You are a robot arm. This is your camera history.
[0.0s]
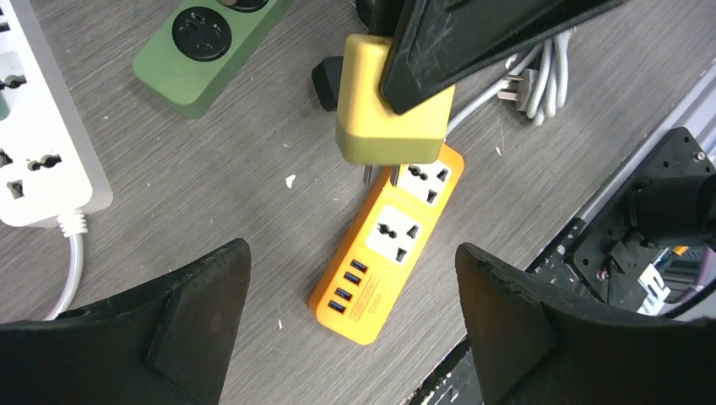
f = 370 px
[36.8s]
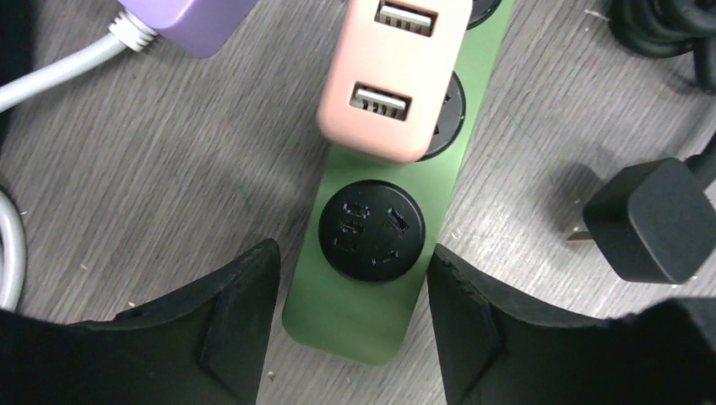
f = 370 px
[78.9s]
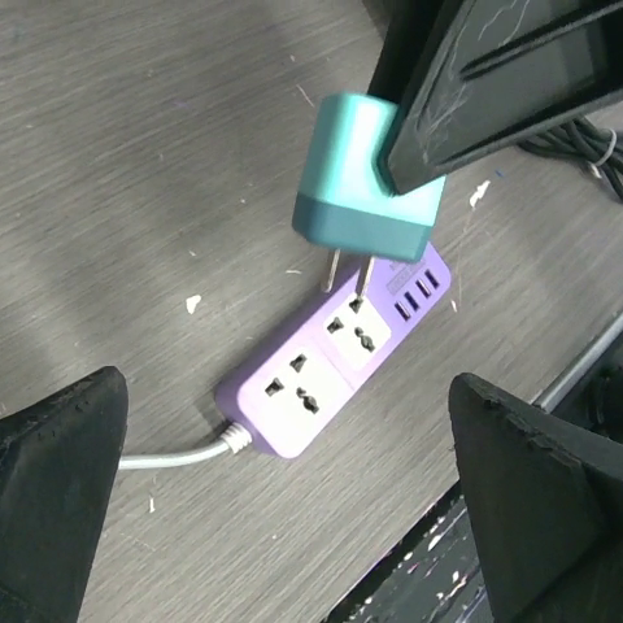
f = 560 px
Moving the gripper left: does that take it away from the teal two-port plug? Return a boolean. true
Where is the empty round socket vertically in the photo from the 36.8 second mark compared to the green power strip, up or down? up
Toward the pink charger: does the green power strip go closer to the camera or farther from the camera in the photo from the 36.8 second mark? closer
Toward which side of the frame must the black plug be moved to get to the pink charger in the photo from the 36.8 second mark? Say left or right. left
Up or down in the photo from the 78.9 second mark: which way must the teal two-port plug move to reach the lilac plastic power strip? down
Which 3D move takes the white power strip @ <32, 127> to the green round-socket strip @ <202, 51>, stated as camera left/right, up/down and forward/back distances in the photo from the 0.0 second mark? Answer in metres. 0.088 m to the right / 0.055 m up / 0.026 m forward
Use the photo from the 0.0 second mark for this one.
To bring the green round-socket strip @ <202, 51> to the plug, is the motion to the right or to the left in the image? right
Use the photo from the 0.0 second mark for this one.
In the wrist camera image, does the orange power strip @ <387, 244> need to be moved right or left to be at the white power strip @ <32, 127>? left
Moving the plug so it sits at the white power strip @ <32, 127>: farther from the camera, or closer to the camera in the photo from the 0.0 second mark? farther
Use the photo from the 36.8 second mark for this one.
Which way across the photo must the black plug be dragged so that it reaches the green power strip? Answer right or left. left
